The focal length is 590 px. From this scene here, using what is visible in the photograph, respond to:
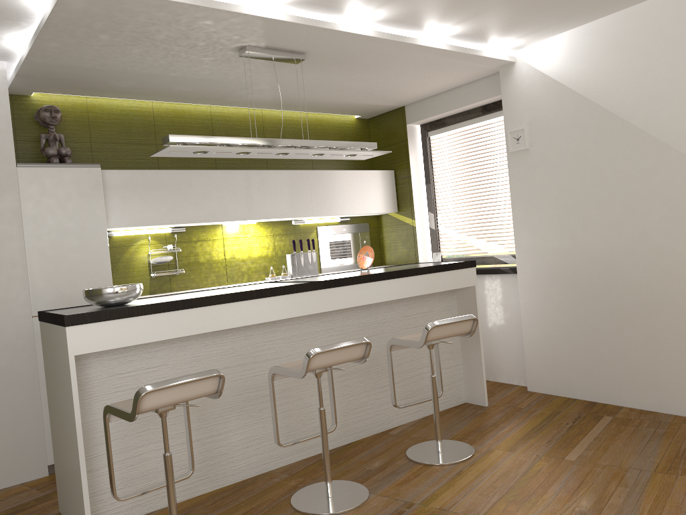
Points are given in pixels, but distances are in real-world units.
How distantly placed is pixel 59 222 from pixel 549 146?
11.8ft

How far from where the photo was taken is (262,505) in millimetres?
3176

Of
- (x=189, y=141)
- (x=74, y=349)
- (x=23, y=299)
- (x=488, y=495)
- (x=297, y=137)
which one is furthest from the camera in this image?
(x=297, y=137)

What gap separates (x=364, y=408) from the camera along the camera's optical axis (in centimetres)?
413

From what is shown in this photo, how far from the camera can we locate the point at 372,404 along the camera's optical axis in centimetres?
418

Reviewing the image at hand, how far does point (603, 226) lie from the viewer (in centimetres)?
427

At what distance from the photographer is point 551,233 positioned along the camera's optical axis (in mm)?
4617

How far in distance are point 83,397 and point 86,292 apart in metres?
0.55

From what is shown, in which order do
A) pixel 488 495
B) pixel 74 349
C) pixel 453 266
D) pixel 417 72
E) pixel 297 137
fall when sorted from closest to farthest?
pixel 74 349, pixel 488 495, pixel 453 266, pixel 417 72, pixel 297 137

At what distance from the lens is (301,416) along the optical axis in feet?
12.5

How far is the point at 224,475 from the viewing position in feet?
11.4

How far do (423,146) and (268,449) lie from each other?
351 cm

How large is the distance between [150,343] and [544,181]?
10.3ft

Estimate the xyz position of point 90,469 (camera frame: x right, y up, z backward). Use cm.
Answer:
(-129, -109, -305)

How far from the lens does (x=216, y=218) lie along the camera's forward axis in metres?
4.90

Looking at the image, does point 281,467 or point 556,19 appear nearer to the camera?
point 281,467

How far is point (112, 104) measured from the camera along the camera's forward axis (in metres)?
4.76

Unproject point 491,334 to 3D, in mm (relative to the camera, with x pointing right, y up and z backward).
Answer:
(1327, -686, -5314)

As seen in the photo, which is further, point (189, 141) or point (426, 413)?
point (426, 413)

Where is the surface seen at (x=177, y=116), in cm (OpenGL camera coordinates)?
(-141, 121, -509)

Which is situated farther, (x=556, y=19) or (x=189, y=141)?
(x=556, y=19)

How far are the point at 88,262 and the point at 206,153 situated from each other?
4.14ft

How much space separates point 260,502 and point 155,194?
2.50 metres
